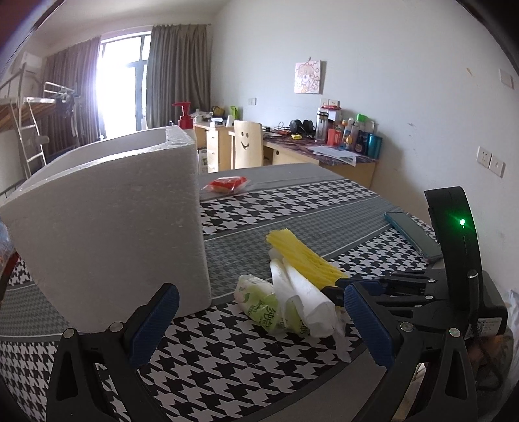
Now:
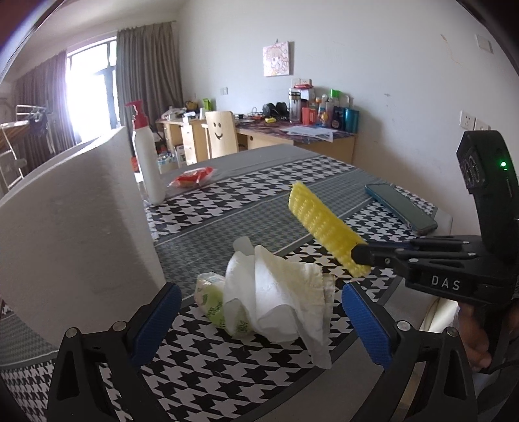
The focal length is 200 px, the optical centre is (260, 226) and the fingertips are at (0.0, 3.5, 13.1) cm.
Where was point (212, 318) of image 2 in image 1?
[253, 315]
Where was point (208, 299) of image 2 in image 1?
[250, 298]
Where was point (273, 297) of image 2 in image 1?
[314, 298]
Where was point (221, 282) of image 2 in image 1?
[263, 283]
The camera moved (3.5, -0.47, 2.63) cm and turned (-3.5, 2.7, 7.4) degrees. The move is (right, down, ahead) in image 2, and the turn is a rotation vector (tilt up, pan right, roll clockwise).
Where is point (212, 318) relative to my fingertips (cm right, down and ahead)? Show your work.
Match in image 1: (253, 315)
Lens distortion: too large to triangulate
Depth by eye ~ 15.0 cm
Right of the camera ~ -4.0 cm
Down from the camera ~ 7.7 cm
From the fingertips = (right, down, depth) - fingertips = (-4.0, 7.7, 15.0) - (0.0, 3.5, 13.1) = (-4.0, 4.2, 1.9) cm
Is that point where the fingertips would close? no
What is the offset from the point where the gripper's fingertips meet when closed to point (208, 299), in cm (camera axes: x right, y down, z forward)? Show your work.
Match in image 1: (250, 298)
Lens distortion: too large to triangulate
Depth by eye ~ 15.9 cm
Right of the camera ~ -4.5 cm
Down from the camera ~ 6.3 cm
From the fingertips = (right, down, depth) - fingertips = (-4.5, 6.3, 15.9) - (0.0, 3.5, 13.1) = (-4.5, 2.8, 2.8) cm
Is that point where the fingertips would close? no
